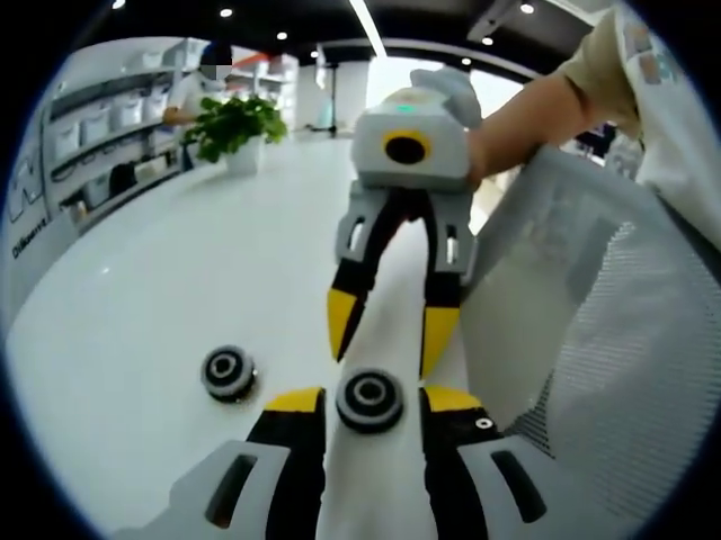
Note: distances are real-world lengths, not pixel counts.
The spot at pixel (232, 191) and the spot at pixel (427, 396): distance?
That's roughly 626 millimeters.
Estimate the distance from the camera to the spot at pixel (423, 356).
Looks like 141 millimeters.
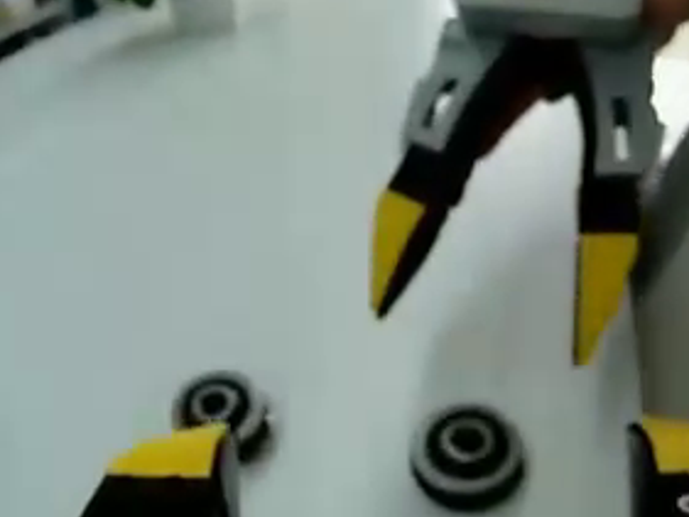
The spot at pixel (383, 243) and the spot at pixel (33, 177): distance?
That's roughly 407 millimeters.
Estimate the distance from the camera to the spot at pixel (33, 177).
Looks like 444 millimeters.
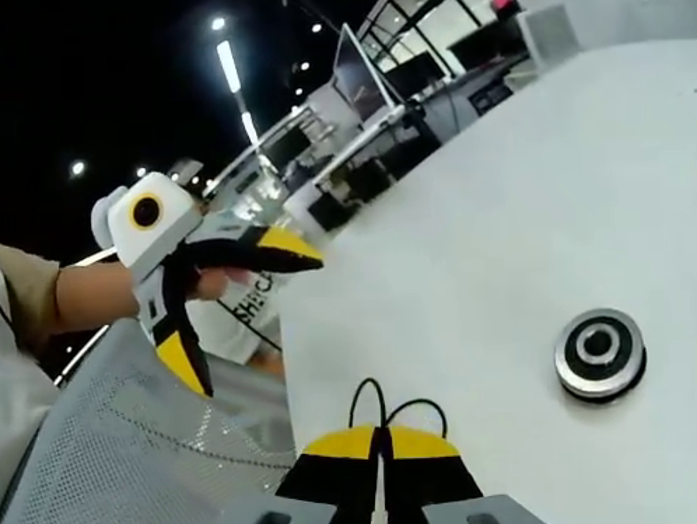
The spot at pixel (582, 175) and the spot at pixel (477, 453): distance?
That's roughly 235 millimeters.
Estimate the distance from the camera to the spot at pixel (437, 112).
Looks like 1804 millimeters.
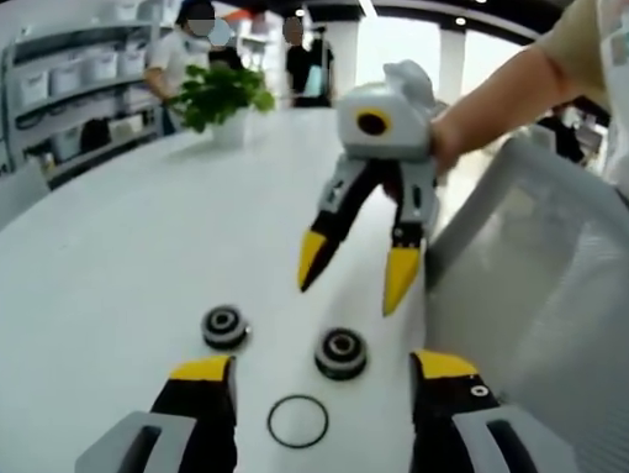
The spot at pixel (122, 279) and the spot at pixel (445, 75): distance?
That's roughly 5506 millimeters.
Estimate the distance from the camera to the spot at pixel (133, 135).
Looks like 1816 millimeters.
